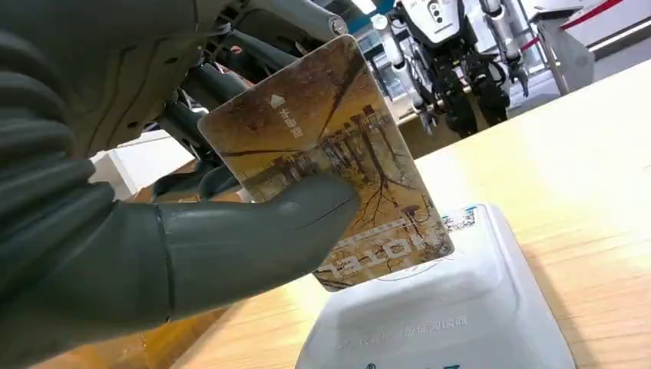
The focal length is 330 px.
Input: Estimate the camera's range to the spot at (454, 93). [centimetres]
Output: 120.4
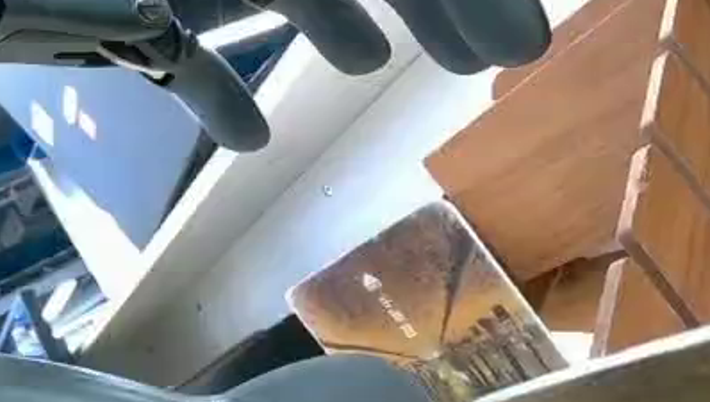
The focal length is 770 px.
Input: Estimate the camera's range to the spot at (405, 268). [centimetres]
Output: 12.9
